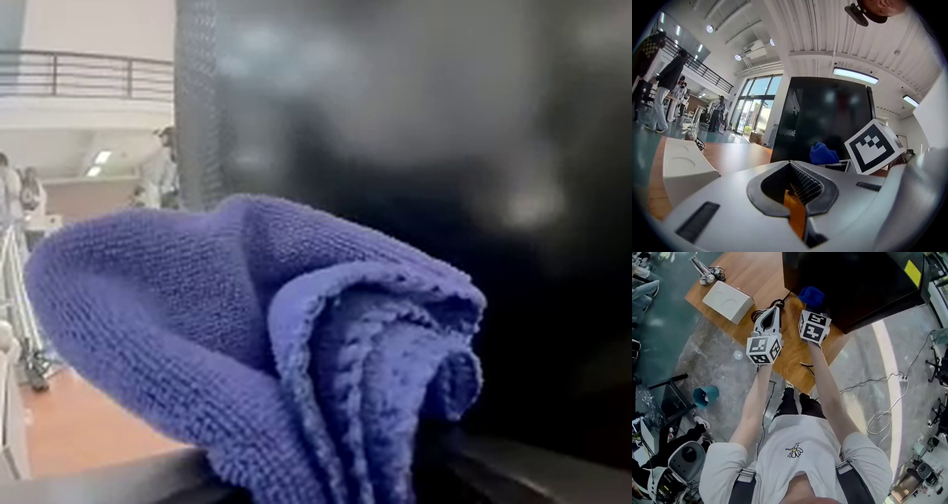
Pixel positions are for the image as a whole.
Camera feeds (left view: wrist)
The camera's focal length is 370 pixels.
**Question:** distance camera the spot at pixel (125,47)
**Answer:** about 5.4 m

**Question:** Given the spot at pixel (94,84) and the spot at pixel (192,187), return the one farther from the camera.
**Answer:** the spot at pixel (94,84)

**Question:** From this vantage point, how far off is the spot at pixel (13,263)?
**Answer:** about 0.5 m

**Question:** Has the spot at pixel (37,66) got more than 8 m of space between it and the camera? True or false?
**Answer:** false

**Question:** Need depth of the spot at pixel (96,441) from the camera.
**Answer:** about 0.4 m

